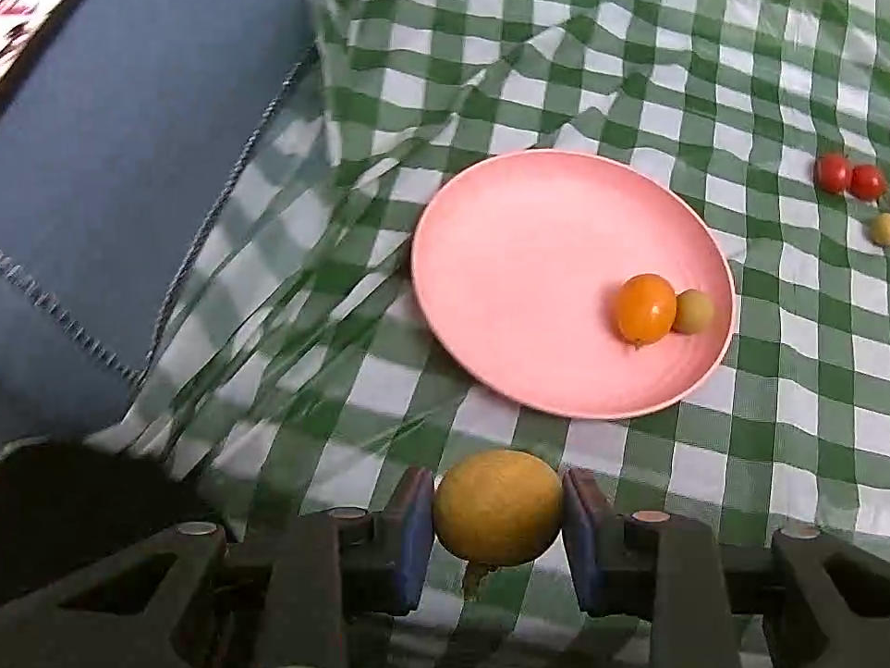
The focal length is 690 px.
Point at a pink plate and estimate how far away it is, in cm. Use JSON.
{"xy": [520, 255], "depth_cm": 43.2}
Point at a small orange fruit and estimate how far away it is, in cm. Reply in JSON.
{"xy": [645, 308], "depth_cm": 39.1}
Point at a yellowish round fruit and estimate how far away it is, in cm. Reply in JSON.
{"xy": [497, 507], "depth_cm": 12.7}
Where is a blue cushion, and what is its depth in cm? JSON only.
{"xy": [104, 163], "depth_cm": 27.9}
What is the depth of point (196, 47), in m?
0.335
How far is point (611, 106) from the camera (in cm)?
52.8
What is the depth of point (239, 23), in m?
0.367
